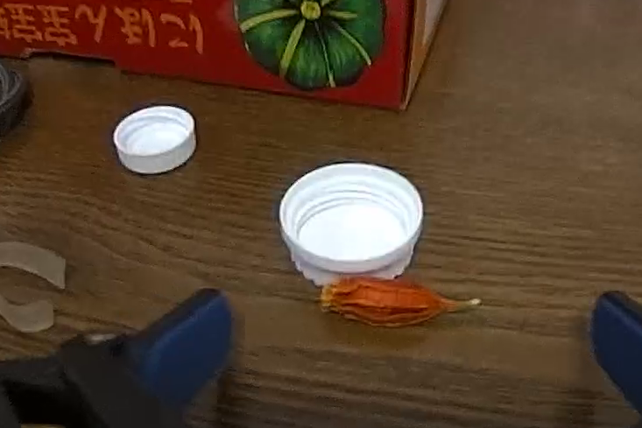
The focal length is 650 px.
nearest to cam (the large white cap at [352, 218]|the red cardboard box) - The large white cap.
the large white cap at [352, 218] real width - 40 millimetres.
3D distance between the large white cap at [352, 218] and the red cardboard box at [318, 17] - 88 millimetres.
